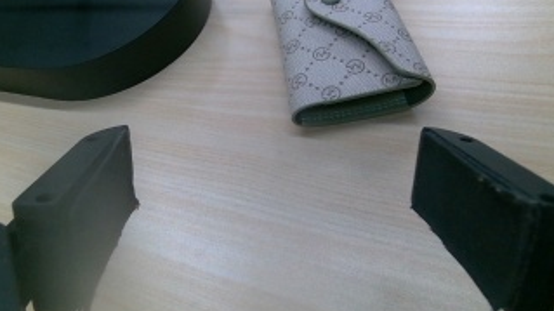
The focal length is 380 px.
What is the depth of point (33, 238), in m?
0.064
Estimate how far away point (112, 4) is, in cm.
29.5
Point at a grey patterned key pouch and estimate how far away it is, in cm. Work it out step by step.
Pixel: (358, 77)
Endpoints: (283, 52), (404, 26)
Apparent size = √((404 - 283)² + (52 - 26)²) = 124 px
True size ≈ 6.0 cm
Distance = focal length · true size / apparent size = 380 · 6.0 / 124 = 18.4 cm
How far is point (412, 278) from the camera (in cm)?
13.9
